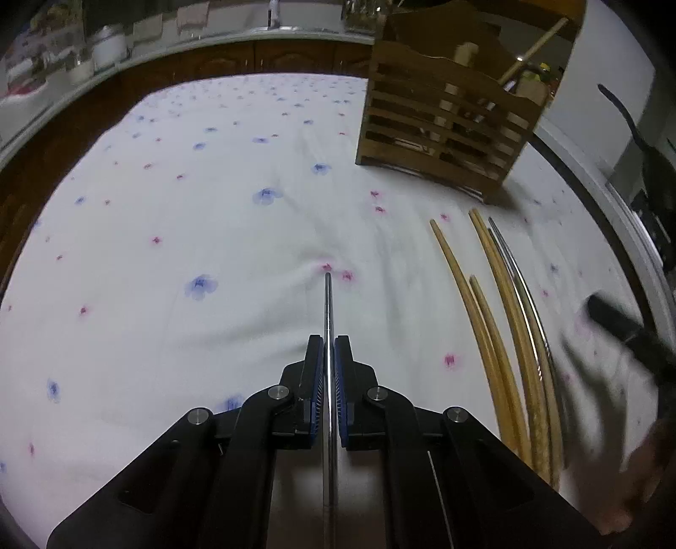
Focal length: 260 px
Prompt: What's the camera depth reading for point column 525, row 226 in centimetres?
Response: About 20.1 centimeters.

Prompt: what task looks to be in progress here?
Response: picking up and sorting chopsticks

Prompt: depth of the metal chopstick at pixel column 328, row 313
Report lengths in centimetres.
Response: About 13.3 centimeters.

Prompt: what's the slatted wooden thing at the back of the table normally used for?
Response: holding kitchen utensils

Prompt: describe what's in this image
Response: A black gripper holds a thin metal stick over a white flower-print tablecloth, with more wooden and metal sticks to the right and a slatted wooden holder at the back.

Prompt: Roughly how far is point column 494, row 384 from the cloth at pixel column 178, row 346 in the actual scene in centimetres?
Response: About 17.3 centimeters.

